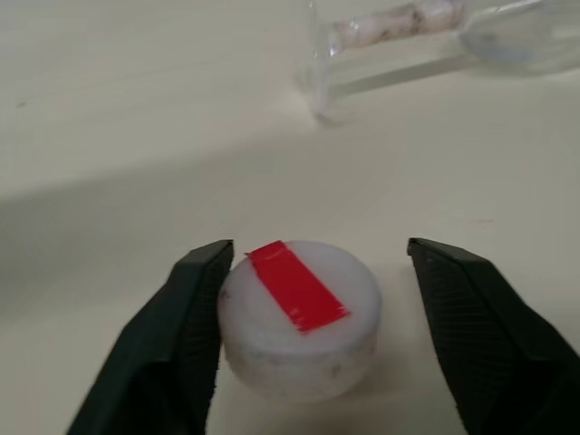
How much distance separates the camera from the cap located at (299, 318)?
0.074 m
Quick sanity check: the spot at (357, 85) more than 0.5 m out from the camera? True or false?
false
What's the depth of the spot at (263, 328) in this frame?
0.074 m
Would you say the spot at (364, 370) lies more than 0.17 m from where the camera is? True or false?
false
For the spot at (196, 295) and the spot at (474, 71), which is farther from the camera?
the spot at (474, 71)
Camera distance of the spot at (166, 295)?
0.072 m
